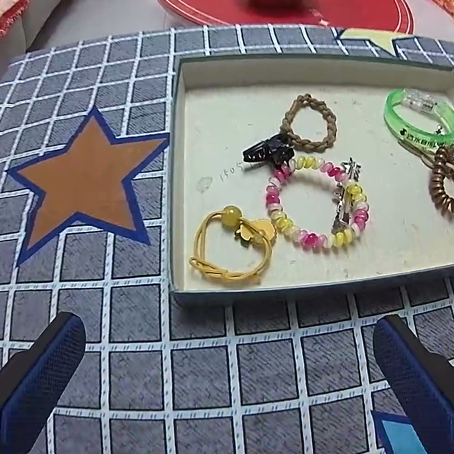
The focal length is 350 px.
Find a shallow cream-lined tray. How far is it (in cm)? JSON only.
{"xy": [335, 285], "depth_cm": 17.9}
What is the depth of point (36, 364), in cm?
7.3
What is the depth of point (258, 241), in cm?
21.7
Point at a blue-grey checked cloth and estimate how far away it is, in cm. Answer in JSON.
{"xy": [223, 393], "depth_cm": 17.9}
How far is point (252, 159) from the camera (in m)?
0.25
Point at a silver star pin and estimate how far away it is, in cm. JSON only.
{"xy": [346, 198], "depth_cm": 22.8}
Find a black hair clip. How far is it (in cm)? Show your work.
Pixel: (269, 154)
Edge pixels: (248, 163), (291, 144)
Size in pixels = √((291 - 248)² + (163 - 144)²) = 47 px
True size ≈ 3.4 cm
Depth = focal length · true size / size in pixels = 350 · 3.4 / 47 = 25.3 cm
